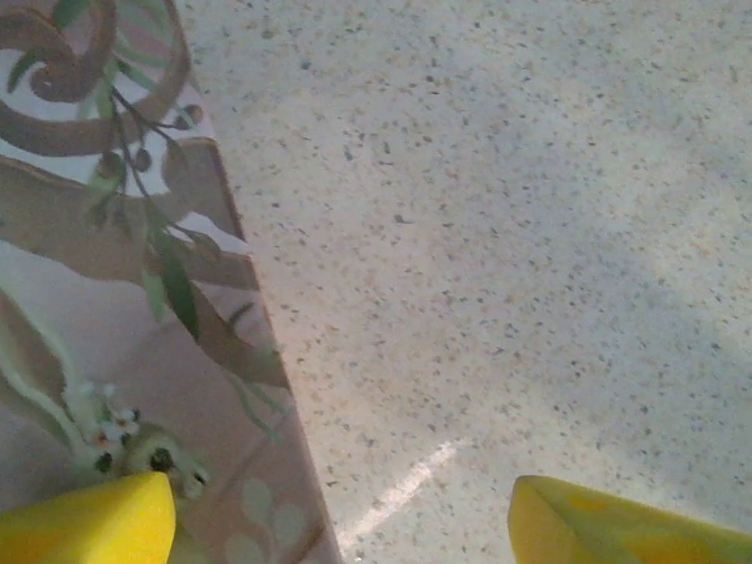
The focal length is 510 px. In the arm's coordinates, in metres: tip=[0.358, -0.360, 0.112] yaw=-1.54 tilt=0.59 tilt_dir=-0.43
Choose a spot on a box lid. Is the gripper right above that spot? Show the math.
Box lid: at (72, 288)
Spot straight below the gripper: (322, 481)
Offset right in the picture ≈ -0.048 m
Offset up in the picture ≈ 0.038 m
Picture right, in the arm's axes = (cos(yaw), sin(yaw)) = (cos(-1.54), sin(-1.54)) = (0.031, -1.000)
Picture up, in the arm's axes = (-sin(yaw), cos(yaw)) = (1.000, 0.031)
Move = offset right × picture right + offset up × picture up = -0.048 × (0.031, -1.000) + 0.038 × (1.000, 0.031) = (0.037, 0.049) m
Goal = tip + move = (0.358, -0.360) + (0.037, 0.049) = (0.395, -0.311) m
Length of the move = √(0.037² + 0.049²) = 0.061 m
Lined up (within 0.02 m)? 0.061 ≥ 0.02, so no
